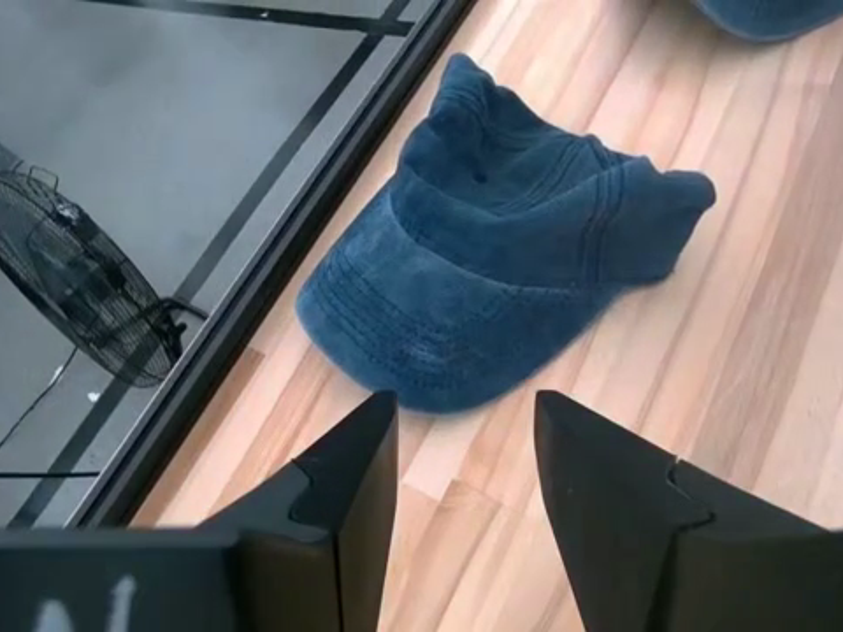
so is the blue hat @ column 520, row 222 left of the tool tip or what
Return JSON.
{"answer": false}
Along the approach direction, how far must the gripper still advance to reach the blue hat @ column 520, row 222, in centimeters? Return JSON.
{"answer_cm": 17.3}
